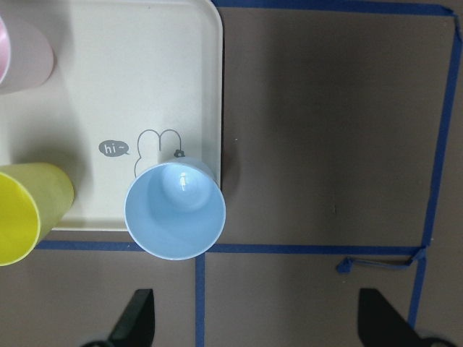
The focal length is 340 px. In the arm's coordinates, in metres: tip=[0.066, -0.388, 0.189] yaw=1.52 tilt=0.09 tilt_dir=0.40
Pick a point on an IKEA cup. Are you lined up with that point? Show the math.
IKEA cup: pixel (174, 200)
Going straight down, the gripper lands at: (239, 196)
Error right in the image ≈ -0.065 m
Error up in the image ≈ -0.001 m
Image right, in the arm's axes = (cos(yaw), sin(yaw)) = (cos(1.52), sin(1.52)) = (0.051, 0.999)
Image up, in the arm's axes = (-sin(yaw), cos(yaw)) = (-0.999, 0.051)
Move = error right · image right + error up · image up = -0.065 · (0.051, 0.999) + (-0.001) · (-0.999, 0.051) = (-0.002, -0.065) m
New position = tip + move = (0.066, -0.388) + (-0.002, -0.065) = (0.064, -0.453) m
Distance to move = √((-0.002)² + (-0.065)²) = 0.065 m
Lined up (within 0.02 m)? 0.065 ≥ 0.02, so no
